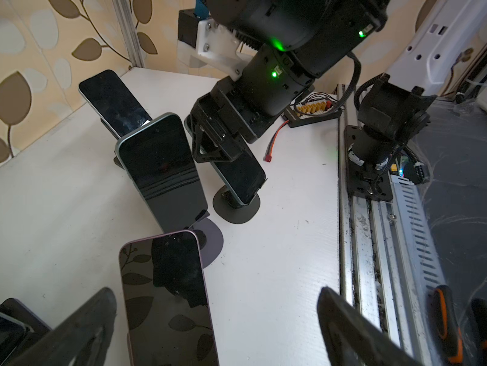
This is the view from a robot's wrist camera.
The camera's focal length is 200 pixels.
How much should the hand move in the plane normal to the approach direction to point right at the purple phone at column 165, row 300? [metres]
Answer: Left by 0.044 metres; down by 0.076 metres
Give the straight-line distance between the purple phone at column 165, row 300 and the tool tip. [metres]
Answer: About 0.102 metres
